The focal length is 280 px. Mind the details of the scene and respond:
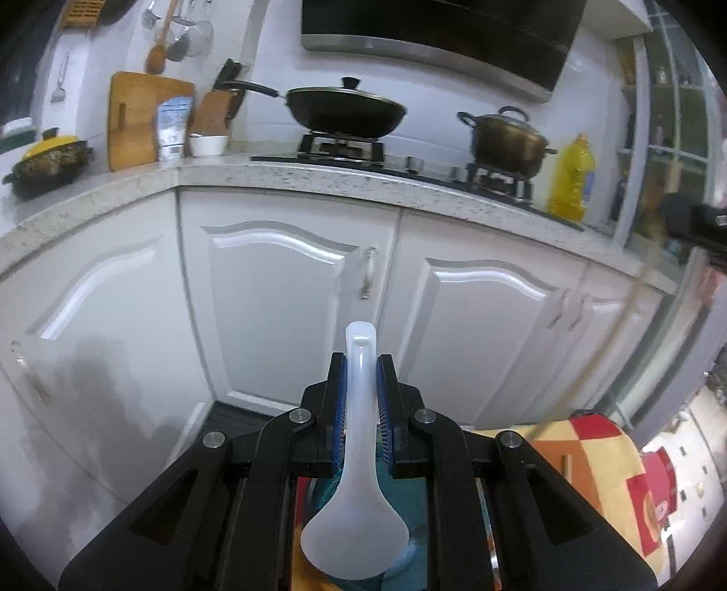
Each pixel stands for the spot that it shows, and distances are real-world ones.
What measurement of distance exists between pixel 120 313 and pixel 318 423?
0.49 metres

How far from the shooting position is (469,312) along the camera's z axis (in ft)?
1.82

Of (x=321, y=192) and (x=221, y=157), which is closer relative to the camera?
(x=321, y=192)

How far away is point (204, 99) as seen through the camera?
620 mm

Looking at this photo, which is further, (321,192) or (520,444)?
(321,192)

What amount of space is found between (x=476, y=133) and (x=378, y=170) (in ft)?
1.26

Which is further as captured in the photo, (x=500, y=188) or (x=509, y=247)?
(x=500, y=188)

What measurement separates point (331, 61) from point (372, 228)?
0.79 metres

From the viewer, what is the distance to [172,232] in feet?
1.58

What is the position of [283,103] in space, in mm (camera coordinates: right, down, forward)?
(-285, -726, 839)

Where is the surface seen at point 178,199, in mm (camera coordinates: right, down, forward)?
(-375, -203, 467)

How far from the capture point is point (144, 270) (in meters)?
0.41

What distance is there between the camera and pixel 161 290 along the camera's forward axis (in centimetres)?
47.9

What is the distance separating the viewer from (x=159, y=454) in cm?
46.3

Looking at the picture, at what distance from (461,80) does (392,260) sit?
0.82m

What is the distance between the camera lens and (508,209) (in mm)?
423

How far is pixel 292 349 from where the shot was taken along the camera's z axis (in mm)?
638

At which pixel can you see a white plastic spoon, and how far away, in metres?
[357,477], 0.102 metres
